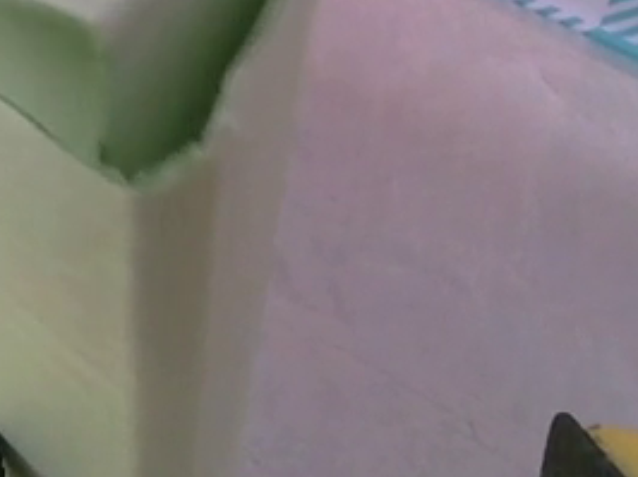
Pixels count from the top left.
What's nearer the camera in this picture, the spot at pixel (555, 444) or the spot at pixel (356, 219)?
The spot at pixel (555, 444)
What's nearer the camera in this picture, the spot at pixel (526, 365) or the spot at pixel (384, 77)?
The spot at pixel (526, 365)
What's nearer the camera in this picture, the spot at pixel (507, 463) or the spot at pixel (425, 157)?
The spot at pixel (507, 463)
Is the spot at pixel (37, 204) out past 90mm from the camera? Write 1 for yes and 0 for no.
0
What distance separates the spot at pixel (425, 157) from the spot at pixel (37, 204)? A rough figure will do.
319mm
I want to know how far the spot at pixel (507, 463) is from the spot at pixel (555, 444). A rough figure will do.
211mm
